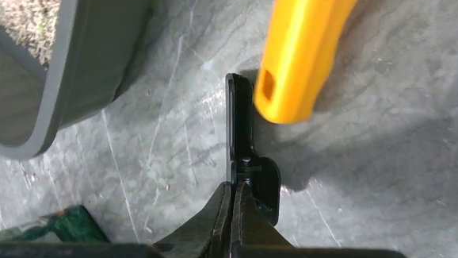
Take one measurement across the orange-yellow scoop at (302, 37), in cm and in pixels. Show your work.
Real size: about 2.6 cm
Endpoints: (269, 28), (336, 46)
Size in pixels = sqrt((336 - 269)^2 + (46 - 28)^2) = 69 px
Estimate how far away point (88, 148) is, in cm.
24.8
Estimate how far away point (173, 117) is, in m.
0.19
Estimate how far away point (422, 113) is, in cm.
12.5
